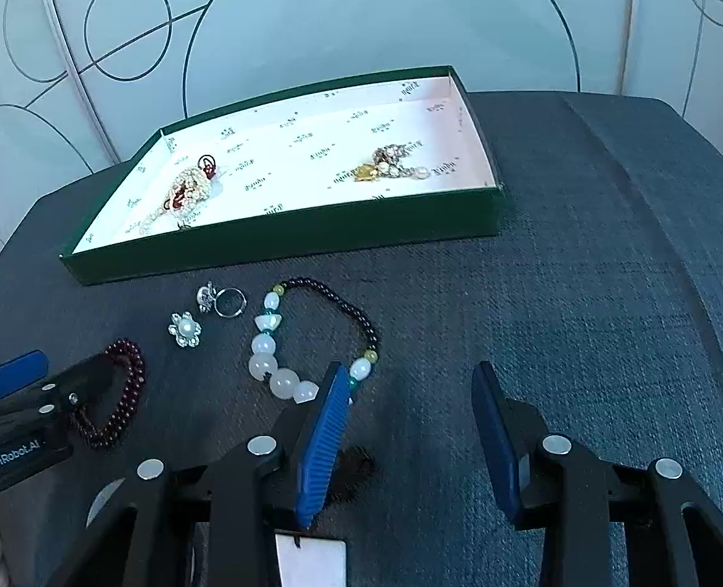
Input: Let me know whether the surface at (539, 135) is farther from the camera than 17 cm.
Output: Yes.
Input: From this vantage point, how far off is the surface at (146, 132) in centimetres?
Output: Approx. 44.6 cm.
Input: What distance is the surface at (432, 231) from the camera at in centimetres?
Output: Approx. 20.6 cm.
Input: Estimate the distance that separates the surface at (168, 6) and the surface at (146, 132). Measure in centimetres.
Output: Approx. 18.8 cm.
